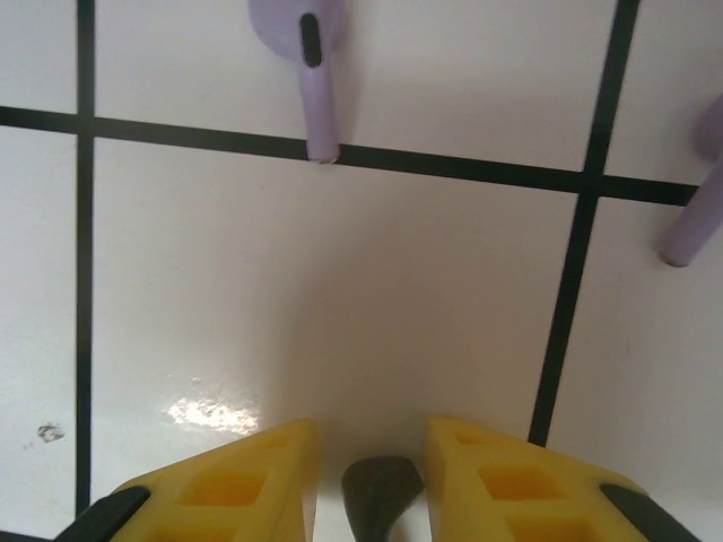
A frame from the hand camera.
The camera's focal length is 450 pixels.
[INFO] the surface at column 514, row 325 depth (from camera) (inches): 3.4
[INFO] the surface at column 549, row 361 depth (from camera) (inches): 3.5
[INFO] the surface at column 359, row 184 depth (from camera) (inches): 3.4
[INFO] the surface at column 689, row 363 depth (from camera) (inches): 3.4
[INFO] the surface at column 37, row 224 depth (from camera) (inches): 3.7
